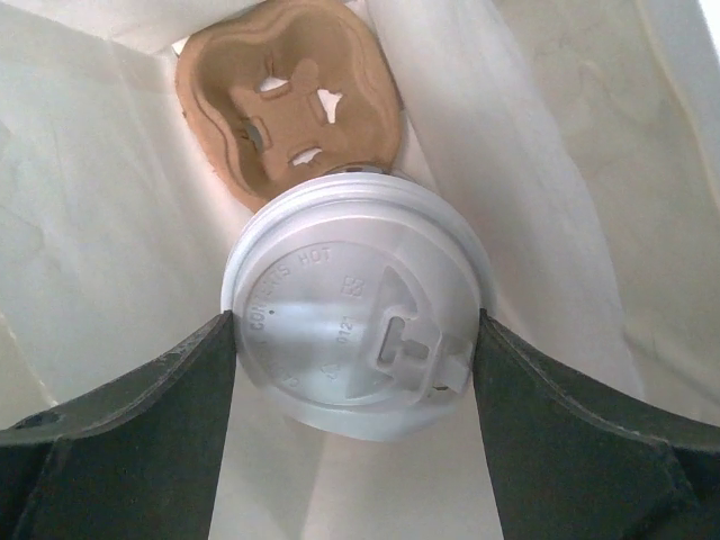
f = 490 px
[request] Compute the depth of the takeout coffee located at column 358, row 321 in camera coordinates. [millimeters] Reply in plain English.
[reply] The distance between the lens and the takeout coffee located at column 358, row 321 is 146 millimeters.
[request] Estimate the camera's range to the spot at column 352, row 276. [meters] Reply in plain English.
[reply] From the viewpoint of this photo, the spot at column 352, row 276 is 0.141 meters away.
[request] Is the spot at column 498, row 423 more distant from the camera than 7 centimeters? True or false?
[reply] true
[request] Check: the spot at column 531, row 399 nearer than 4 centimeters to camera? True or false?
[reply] false
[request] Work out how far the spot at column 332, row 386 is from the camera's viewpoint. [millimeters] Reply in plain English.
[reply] The distance from the camera to the spot at column 332, row 386 is 155 millimeters.
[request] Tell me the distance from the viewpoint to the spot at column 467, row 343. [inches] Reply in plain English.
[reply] From the lens, the spot at column 467, row 343 is about 5.7 inches away.
